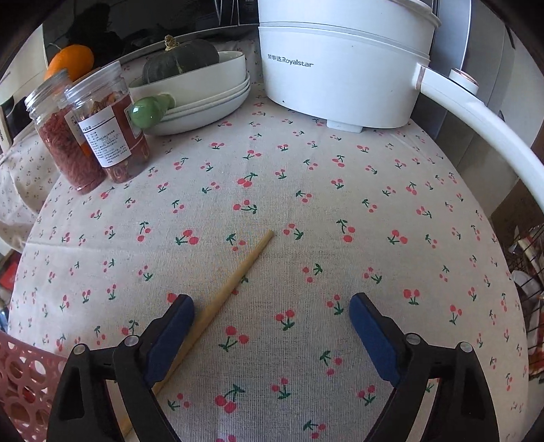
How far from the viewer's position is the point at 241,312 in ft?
0.355

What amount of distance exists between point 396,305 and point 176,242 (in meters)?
0.151

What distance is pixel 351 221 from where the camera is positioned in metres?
0.144

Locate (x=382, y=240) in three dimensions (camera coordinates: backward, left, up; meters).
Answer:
(-0.134, -0.078, -0.012)

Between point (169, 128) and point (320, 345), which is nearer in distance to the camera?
point (320, 345)

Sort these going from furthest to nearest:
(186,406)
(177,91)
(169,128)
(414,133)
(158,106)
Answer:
(414,133) > (169,128) > (177,91) > (158,106) > (186,406)

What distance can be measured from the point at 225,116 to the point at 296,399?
0.271m

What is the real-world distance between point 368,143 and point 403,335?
0.658 feet

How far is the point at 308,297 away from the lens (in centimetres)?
11.3

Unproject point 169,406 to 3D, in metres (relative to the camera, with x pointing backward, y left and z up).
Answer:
(-0.071, 0.058, -0.100)

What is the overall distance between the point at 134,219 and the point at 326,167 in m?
0.169

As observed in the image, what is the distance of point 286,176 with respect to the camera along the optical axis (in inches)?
6.77

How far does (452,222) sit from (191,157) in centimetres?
25.7

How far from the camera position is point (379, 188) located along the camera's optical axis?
0.165m

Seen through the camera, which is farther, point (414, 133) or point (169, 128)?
point (414, 133)

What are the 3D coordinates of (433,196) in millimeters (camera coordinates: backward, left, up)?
(-161, -157, 27)

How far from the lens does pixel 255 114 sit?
0.242m

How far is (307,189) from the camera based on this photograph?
16.3 cm

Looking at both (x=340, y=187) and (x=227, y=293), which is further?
(x=340, y=187)

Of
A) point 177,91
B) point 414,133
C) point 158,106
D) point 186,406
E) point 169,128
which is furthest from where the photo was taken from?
point 414,133

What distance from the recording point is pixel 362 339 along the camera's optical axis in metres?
0.085

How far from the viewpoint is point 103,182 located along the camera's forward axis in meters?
0.181

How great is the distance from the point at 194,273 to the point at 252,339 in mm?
54
